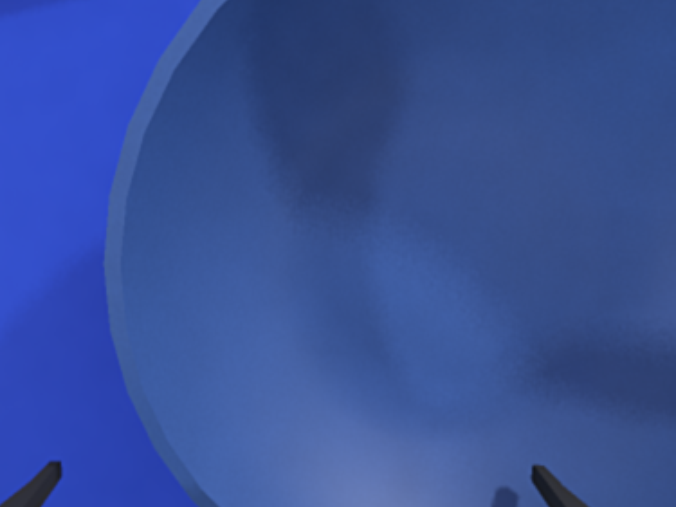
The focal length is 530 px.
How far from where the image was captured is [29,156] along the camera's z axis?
0.404 feet

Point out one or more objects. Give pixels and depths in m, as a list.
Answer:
- bowl [455, 251]: 0.129 m

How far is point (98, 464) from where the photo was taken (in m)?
0.137

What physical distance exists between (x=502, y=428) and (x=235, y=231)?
0.265ft

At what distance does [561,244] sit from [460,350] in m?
0.035

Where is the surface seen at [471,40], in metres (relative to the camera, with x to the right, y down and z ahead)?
(0.028, -0.045, 0.116)

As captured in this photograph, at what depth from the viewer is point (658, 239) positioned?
0.417 ft

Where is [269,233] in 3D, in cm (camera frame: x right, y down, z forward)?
(-1.6, -0.5, 12.3)

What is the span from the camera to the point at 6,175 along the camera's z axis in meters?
0.123

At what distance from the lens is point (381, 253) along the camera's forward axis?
0.420 feet

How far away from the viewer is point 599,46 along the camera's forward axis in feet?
0.375

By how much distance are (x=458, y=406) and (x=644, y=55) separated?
0.286ft

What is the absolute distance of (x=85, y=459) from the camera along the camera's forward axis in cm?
13.6

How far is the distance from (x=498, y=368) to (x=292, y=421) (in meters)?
0.052

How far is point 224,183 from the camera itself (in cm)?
11.2
